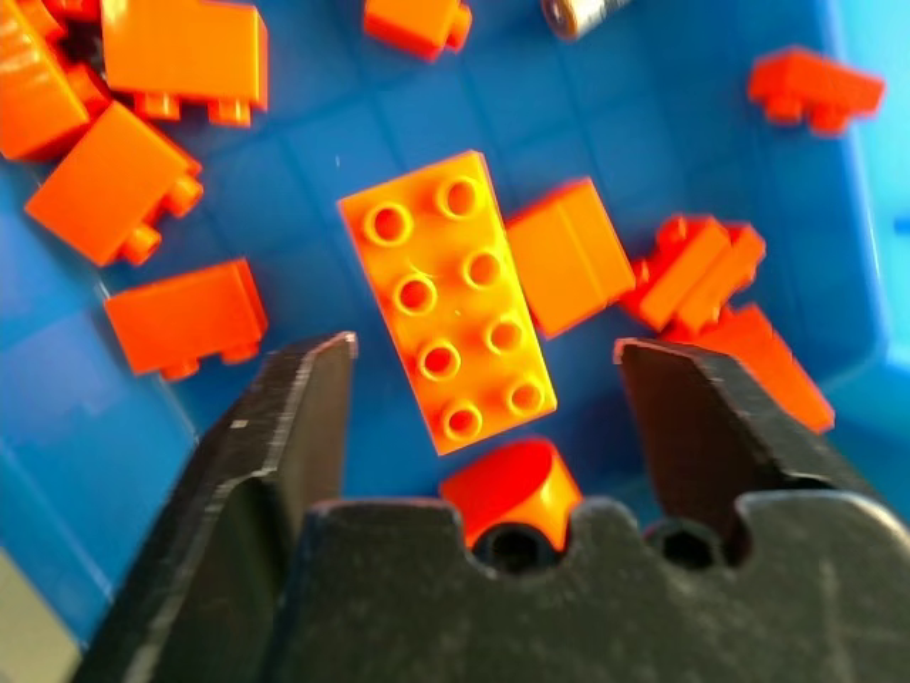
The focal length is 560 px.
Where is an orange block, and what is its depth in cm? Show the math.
Location: (428, 234)
Opposite edges: (408, 175), (506, 428)
Apparent size = √((506 - 408)² + (428 - 175)²) = 271 px
Actual size ≈ 5.6 cm
Distance = focal length × actual size / apparent size = 560 × 5.6 / 271 = 11.6 cm
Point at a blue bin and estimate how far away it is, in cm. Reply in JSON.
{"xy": [636, 107], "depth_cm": 16.1}
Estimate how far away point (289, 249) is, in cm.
15.0
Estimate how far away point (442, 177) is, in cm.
11.1
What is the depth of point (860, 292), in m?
0.161
